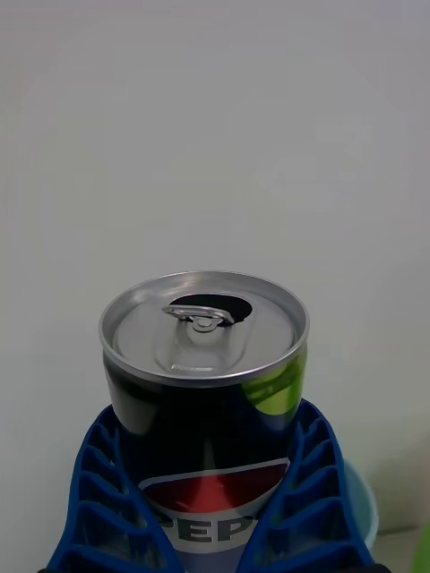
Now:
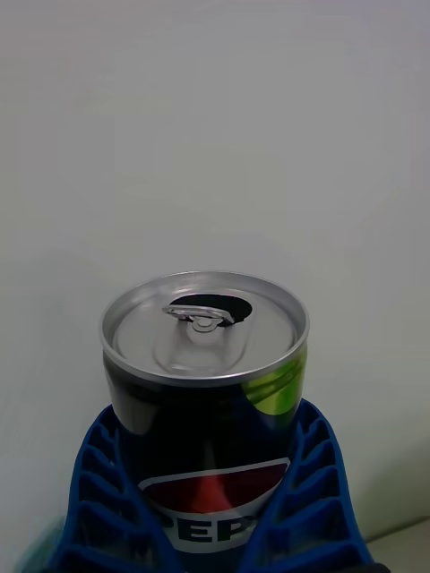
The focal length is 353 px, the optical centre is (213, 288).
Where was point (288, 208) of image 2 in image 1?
[327, 271]
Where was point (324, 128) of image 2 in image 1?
[348, 233]
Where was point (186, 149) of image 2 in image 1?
[280, 238]
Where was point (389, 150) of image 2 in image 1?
[382, 247]
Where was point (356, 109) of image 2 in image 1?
[364, 225]
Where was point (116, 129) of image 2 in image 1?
[251, 226]
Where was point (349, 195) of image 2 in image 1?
[360, 268]
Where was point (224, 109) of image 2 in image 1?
[300, 221]
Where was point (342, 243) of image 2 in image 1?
[354, 295]
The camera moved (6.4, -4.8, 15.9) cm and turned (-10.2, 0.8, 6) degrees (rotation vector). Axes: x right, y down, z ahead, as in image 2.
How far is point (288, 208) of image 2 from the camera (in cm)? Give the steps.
In image 1: (327, 271)
Lens distortion: small
Without the rotation = (327, 271) rotated by (10.2, -0.8, -6) degrees = (319, 195)
Shift in x = 319 - 288 = 31 px
Pixels from centre = 319 - 213 = 106 px
Depth = (focal length * move right - pixels from centre * move ahead) / shift = (353 * 6.4 - 106 * 15.9) / 31 = (2259.2 - 1685.4) / 31 = 573.8 / 31 = 18.5 cm
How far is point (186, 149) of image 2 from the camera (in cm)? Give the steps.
In image 1: (280, 238)
Lens distortion: small
Without the rotation = (280, 238) rotated by (10.2, -0.8, -6) degrees = (269, 165)
Shift in x = 269 - 186 = 83 px
Pixels from centre = 269 - 213 = 56 px
Depth = (focal length * move right - pixels from centre * move ahead) / shift = (353 * 6.4 - 56 * 15.9) / 83 = (2259.2 - 890.4) / 83 = 1368.8 / 83 = 16.5 cm
